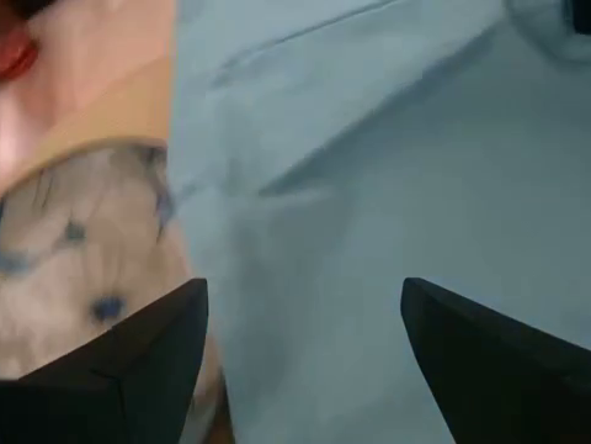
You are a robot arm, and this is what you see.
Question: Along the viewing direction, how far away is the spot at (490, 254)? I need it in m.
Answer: approx. 0.160m

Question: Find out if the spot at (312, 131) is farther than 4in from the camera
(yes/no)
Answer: yes

